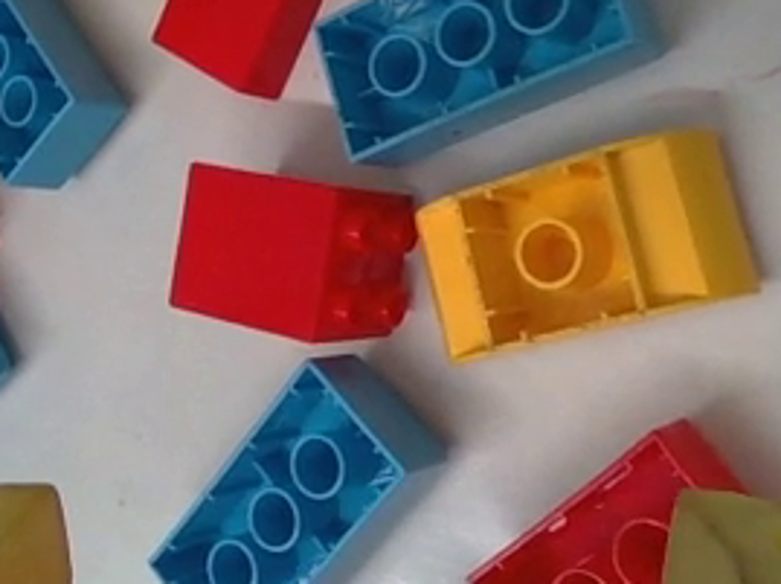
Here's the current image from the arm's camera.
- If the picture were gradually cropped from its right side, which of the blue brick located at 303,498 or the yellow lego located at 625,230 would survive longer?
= the blue brick
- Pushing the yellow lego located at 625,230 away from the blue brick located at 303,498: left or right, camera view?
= right
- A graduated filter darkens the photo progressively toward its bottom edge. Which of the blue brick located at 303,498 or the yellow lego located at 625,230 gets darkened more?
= the blue brick
